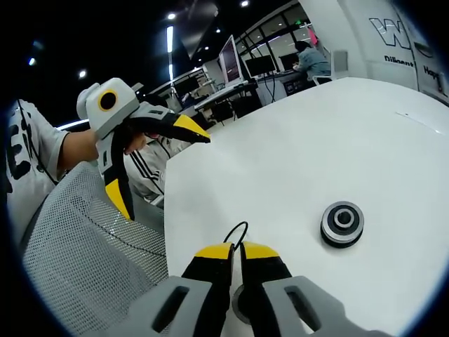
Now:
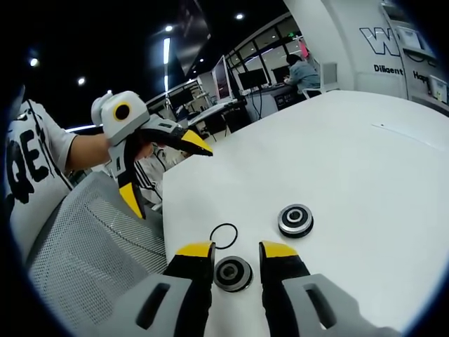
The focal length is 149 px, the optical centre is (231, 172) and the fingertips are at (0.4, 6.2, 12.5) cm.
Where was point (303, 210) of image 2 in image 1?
[354, 210]
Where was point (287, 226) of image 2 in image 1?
[334, 232]
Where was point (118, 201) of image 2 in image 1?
[107, 199]
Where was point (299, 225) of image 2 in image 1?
[349, 231]
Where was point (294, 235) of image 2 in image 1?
[339, 244]
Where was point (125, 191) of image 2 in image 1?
[111, 189]
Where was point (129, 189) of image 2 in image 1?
[115, 187]
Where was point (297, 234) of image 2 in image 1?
[344, 243]
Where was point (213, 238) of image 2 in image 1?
[230, 238]
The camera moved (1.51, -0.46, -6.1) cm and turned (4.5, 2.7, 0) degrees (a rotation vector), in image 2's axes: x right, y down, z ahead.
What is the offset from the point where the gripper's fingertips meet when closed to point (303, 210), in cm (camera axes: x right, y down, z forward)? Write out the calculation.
In image 1: (354, 210)
Lens distortion: too large to triangulate
Depth by eye ≈ 15.8 cm
Right of the camera ≈ 8.5 cm
Down from the camera ≈ 4.5 cm
From the fingertips = (right, down, depth) − fingertips = (8.5, 4.5, 15.8) − (0.4, 6.2, 12.5) = (8.1, -1.7, 3.3) cm
If I closed now, would that point be between the fingertips? no
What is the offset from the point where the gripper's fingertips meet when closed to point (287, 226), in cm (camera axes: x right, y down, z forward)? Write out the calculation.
In image 1: (334, 232)
Lens distortion: too large to triangulate
Depth by eye ≈ 15.2 cm
Right of the camera ≈ 6.3 cm
Down from the camera ≈ 6.1 cm
From the fingertips = (right, down, depth) − fingertips = (6.3, 6.1, 15.2) − (0.4, 6.2, 12.5) = (5.9, -0.1, 2.7) cm
If I closed now, would that point be between the fingertips? no
